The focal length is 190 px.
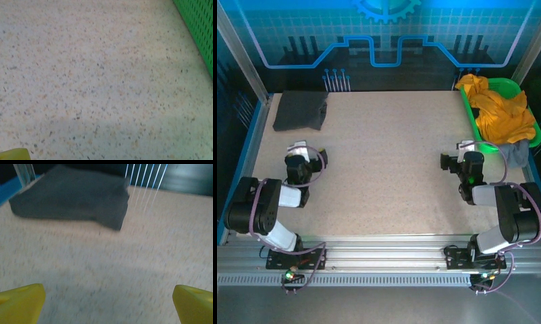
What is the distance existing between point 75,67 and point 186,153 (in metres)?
0.147

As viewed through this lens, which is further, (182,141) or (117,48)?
(117,48)

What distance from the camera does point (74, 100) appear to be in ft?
0.631

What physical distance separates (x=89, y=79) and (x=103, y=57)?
0.038 m

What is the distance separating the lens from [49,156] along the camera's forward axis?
15.7 cm

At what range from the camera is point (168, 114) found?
180 mm

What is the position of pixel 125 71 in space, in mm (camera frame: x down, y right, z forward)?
(-10, 22, 217)

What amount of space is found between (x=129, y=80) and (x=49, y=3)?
0.658 ft

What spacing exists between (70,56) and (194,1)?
163mm

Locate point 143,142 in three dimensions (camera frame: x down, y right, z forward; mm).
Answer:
(55, 33, 163)

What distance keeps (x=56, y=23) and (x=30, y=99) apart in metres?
0.132

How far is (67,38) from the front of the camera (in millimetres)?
256

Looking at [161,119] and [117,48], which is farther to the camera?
[117,48]

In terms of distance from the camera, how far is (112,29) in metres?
0.268

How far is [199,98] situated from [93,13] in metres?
0.199

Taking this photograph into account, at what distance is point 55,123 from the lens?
0.177m

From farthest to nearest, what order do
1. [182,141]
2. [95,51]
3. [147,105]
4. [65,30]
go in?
[65,30] → [95,51] → [147,105] → [182,141]

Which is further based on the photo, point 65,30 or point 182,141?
point 65,30

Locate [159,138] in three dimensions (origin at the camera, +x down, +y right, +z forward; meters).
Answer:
(0.052, 0.048, 0.165)

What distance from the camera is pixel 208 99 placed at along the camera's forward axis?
0.190 metres

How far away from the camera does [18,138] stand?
16.8 centimetres

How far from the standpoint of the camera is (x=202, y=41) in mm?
215

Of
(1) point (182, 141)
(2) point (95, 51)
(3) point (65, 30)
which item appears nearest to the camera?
(1) point (182, 141)
